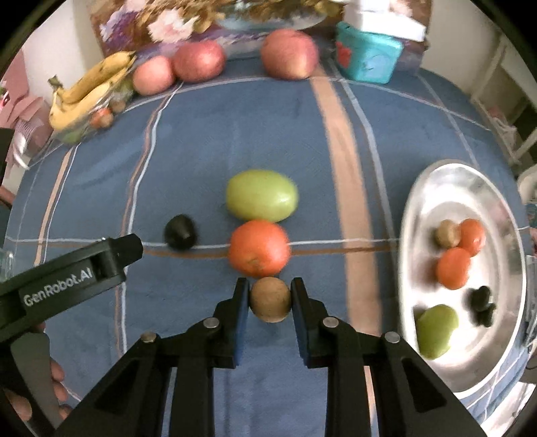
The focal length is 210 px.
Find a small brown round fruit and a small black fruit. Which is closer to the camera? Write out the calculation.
Small brown round fruit: pixel (270, 304), depth ≈ 10.5 cm
Small black fruit: pixel (180, 231), depth ≈ 14.3 cm
Depths: 10.5 < 14.3
Closer to the camera: small brown round fruit
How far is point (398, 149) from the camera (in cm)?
17.1
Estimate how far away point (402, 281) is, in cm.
10.9
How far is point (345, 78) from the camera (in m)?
0.219
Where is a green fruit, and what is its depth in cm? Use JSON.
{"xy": [262, 196], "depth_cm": 13.4}
